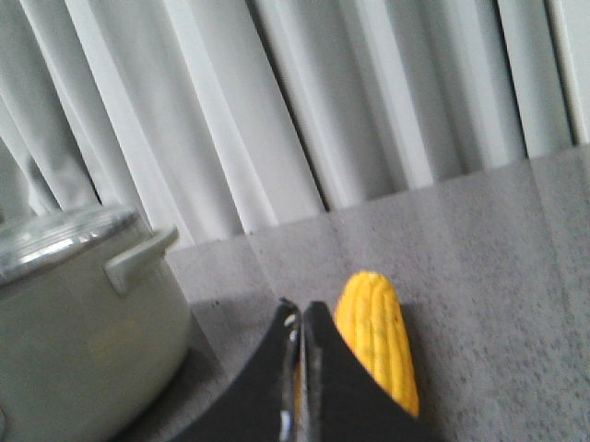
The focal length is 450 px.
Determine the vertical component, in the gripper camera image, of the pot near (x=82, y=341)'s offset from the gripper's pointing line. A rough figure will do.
12 centimeters down.
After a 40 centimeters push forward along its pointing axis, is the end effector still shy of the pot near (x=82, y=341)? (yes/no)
No.
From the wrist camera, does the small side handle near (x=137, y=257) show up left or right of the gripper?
Left.
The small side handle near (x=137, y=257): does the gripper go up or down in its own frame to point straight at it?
Down.
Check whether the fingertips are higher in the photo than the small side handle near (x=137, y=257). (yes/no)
No.
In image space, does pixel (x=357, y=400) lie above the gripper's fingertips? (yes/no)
No.
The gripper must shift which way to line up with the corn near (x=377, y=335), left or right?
Right.
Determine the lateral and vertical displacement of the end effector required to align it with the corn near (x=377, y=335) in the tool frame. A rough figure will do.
5 centimeters right, 9 centimeters down.
